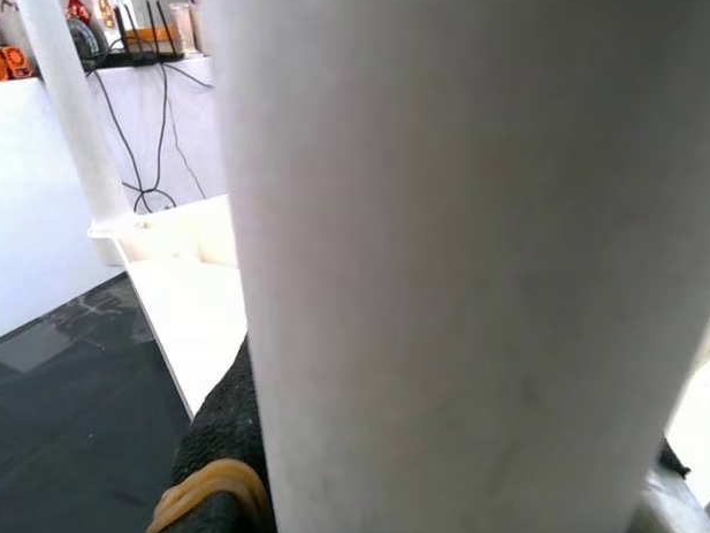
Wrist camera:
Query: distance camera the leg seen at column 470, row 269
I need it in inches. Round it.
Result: 2 in
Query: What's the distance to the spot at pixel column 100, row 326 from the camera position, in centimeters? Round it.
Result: 37 cm
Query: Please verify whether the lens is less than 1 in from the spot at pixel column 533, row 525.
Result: nope
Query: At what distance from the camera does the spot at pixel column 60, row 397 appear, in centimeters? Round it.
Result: 30 cm
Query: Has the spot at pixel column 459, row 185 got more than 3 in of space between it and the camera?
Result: nope
